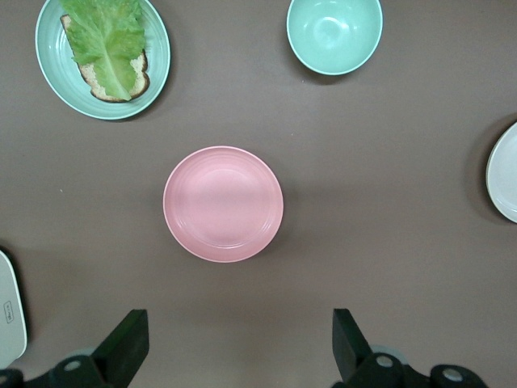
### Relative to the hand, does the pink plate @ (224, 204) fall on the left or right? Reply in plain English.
Should be left.

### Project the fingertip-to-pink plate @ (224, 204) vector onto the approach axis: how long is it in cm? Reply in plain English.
37.9 centimeters forward.

